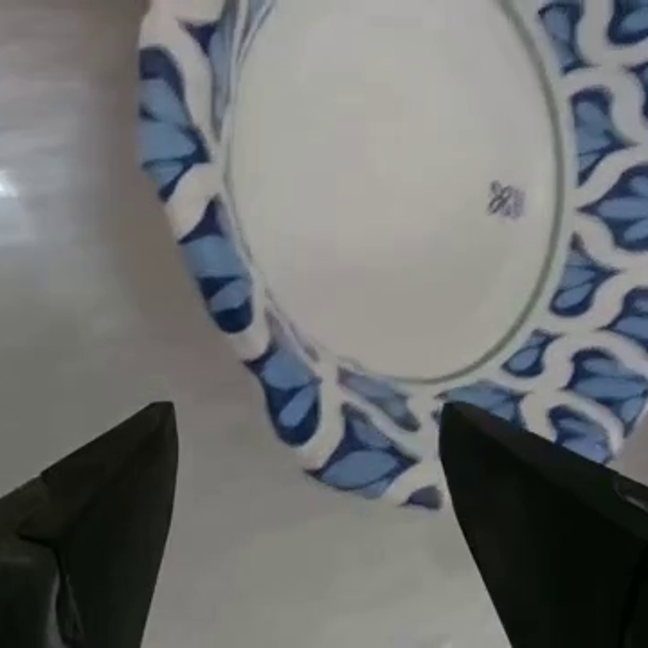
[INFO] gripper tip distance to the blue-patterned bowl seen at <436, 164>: 0.130 metres
